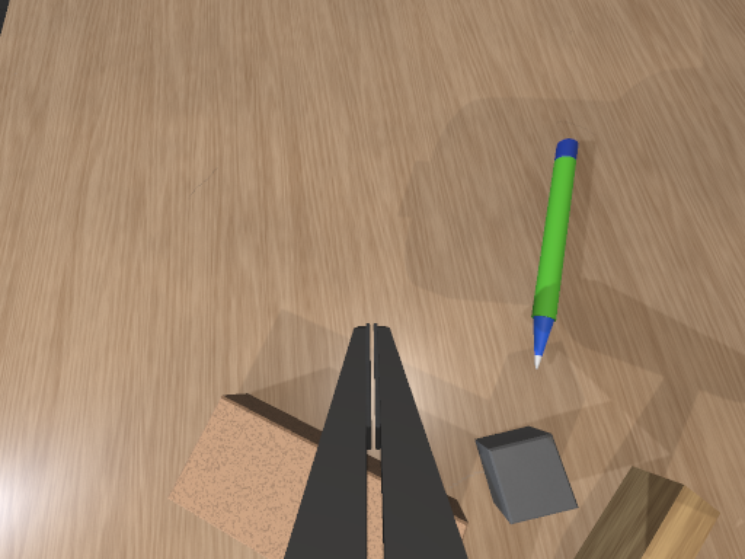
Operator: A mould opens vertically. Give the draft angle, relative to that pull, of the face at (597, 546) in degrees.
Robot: Approximately 0 degrees
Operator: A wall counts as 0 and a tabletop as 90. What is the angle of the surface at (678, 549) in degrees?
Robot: Approximately 90 degrees
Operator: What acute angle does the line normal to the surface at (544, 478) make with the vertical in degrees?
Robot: Approximately 0 degrees
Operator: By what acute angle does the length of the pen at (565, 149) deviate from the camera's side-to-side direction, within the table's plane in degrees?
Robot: Approximately 75 degrees
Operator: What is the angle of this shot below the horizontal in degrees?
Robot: Approximately 73 degrees
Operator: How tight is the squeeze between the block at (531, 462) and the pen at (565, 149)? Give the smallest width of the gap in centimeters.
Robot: Approximately 2.2 cm
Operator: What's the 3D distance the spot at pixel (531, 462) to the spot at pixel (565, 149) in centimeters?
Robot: Approximately 13.7 cm
